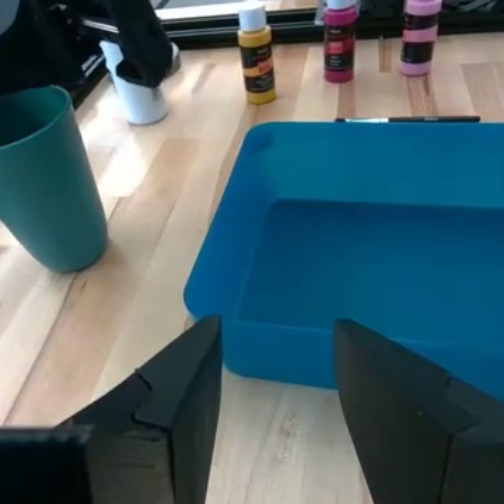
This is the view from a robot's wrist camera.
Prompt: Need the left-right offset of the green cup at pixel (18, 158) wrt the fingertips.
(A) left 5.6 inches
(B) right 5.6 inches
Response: (A)

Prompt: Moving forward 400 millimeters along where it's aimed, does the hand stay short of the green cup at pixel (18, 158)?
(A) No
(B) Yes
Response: (A)

